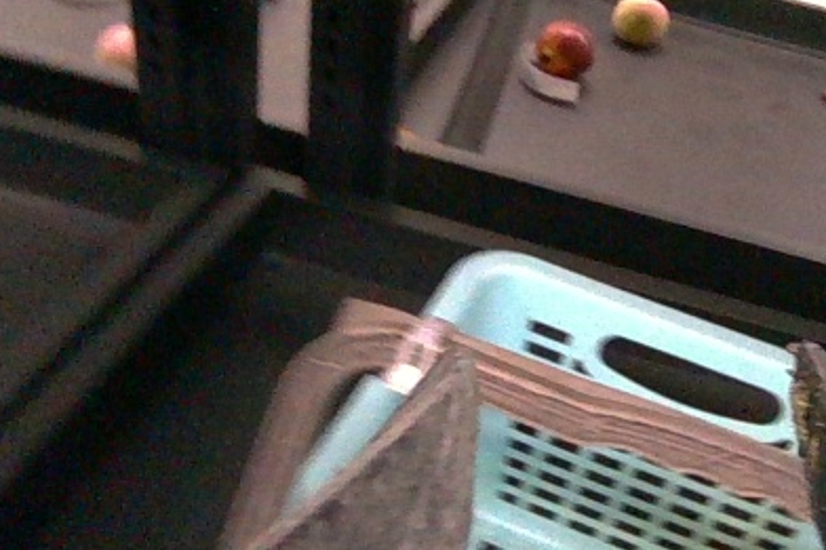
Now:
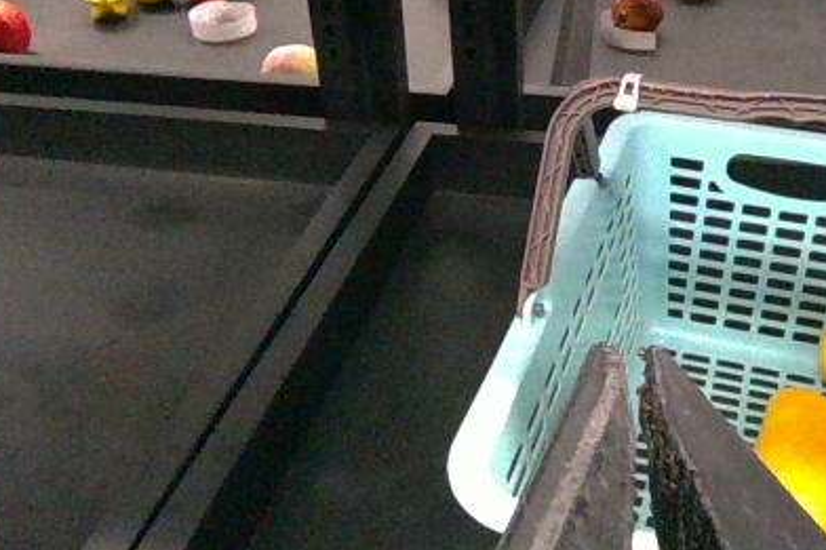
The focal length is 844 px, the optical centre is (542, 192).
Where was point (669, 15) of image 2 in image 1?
[600, 61]
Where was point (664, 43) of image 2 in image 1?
[589, 94]
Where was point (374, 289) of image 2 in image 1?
[136, 397]
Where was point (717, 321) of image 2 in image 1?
[559, 519]
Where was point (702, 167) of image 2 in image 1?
[568, 340]
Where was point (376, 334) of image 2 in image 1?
[120, 465]
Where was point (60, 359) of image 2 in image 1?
out of view
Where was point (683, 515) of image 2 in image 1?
on the gripper
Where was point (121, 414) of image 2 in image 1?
out of view
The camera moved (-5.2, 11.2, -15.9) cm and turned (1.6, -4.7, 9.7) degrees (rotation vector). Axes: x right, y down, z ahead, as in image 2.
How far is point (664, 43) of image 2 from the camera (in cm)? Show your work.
Same point in image 1: (589, 94)
Lens distortion: small
Corrected for the turn = (589, 94) rotated by (-1.6, 4.7, -9.7) degrees = (643, 105)
Shift in y = 105 - 43 = 62 px
Pixels from centre = 105 - 192 = -87 px
Depth = (focal length * move down - pixels from centre * move ahead) / shift = (844 * 11.2 - (-87) * (-15.9)) / 62 = (9452.8 - 1383.3) / 62 = 8069.5 / 62 = 130.2 cm
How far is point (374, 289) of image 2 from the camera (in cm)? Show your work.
Same point in image 1: (136, 397)
Lens distortion: small
Corrected for the turn = (136, 397) rotated by (-1.6, 4.7, -9.7) degrees = (256, 473)
Shift in y = 473 - 289 = 184 px
Pixels from centre = 473 - 192 = 281 px
Depth = (focal length * move down - pixels from centre * move ahead) / shift = (844 * 11.2 - 281 * (-15.9)) / 184 = (9452.8 - (-4467.9)) / 184 = 13920.7 / 184 = 75.7 cm
